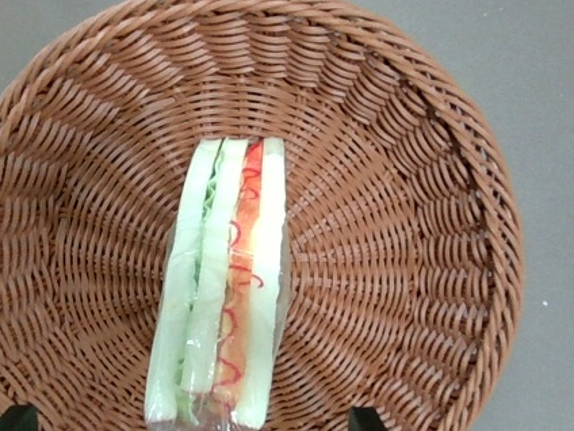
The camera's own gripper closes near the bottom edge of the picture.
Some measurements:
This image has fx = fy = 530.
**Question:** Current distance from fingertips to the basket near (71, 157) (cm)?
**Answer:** 18.8

